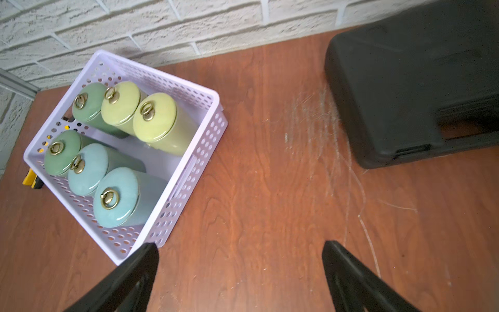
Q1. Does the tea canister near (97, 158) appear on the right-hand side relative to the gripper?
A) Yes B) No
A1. B

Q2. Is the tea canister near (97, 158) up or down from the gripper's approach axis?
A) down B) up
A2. A

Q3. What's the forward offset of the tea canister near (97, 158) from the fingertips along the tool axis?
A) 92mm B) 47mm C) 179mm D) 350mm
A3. C

